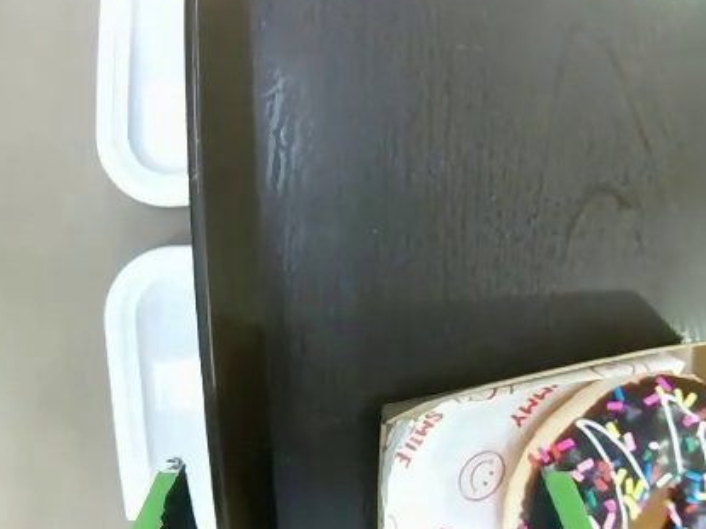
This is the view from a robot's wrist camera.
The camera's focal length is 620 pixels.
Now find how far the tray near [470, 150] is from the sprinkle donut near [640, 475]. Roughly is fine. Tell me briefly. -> Roughly 11cm.
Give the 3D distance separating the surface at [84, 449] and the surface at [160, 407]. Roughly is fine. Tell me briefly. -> I get 7cm.
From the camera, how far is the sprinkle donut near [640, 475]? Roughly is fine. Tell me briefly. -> It's 16cm away.
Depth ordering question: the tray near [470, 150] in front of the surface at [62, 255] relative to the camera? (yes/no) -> Yes
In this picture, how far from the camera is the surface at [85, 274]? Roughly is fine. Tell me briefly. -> I'd say 38cm.
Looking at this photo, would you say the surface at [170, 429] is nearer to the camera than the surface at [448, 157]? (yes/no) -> No
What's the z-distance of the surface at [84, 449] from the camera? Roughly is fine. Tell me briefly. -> Looks like 38cm.
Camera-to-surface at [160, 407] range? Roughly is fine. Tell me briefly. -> 38cm.
